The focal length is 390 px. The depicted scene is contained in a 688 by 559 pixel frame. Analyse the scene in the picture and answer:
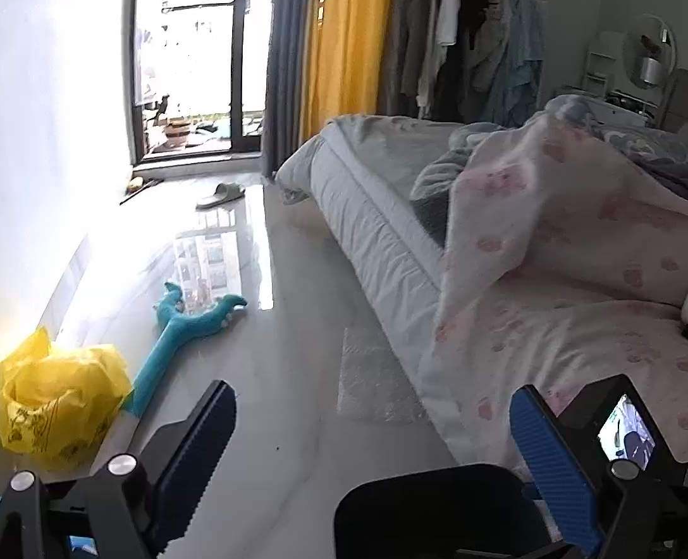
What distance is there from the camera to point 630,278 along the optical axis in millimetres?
372

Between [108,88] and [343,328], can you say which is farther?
[108,88]

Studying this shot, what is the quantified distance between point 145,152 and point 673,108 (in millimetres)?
3129

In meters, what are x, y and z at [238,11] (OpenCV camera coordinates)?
(-0.588, -1.422, 1.665)

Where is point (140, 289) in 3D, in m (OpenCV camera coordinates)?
(-0.634, 0.029, 1.090)

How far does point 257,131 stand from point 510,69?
4.800 feet

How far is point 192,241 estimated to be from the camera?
1.354 metres

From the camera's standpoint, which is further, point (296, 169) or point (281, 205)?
point (281, 205)

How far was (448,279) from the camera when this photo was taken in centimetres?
43.1

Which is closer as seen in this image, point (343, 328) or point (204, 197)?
point (343, 328)

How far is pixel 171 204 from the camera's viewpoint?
1.634m

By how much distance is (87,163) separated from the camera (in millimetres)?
1221

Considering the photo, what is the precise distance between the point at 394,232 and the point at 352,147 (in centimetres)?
36.6

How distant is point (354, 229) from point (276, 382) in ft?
1.254

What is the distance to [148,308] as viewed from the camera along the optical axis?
101.9 centimetres

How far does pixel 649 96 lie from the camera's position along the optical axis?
167.8cm

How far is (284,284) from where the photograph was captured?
115.9cm
